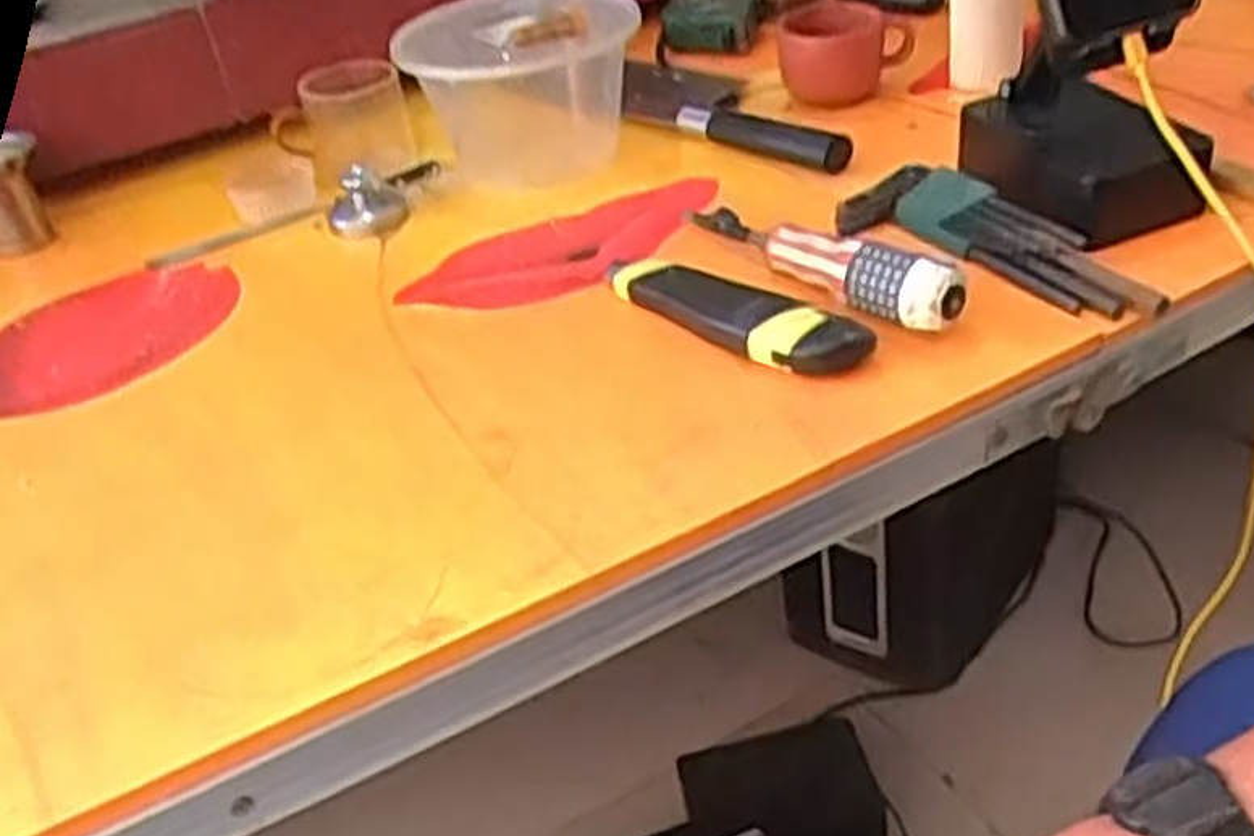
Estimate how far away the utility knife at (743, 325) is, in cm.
57.0
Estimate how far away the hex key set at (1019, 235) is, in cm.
59.4
